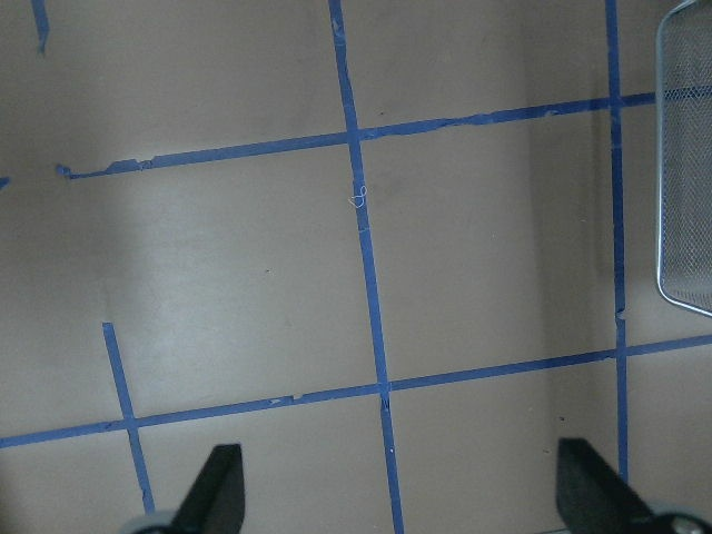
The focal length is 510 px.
Which is the more distant of point (118, 132) and point (654, 352)?
1. point (118, 132) 2. point (654, 352)
Answer:
2
Could you work out the distance between point (654, 352) and point (446, 467)?
1. 15.6 cm 2. 23.7 cm
Answer:
2
For this image, determine the depth of point (446, 467).
1. 11.9 cm 2. 51.8 cm 3. 108.0 cm 4. 24.9 cm
Answer:
2
From the viewpoint of this shot, is point (673, 427) under 100 cm away?
1. Yes 2. No
Answer:
1
does the camera sit more than 82 cm from point (256, 342)
1. No 2. Yes
Answer:
1
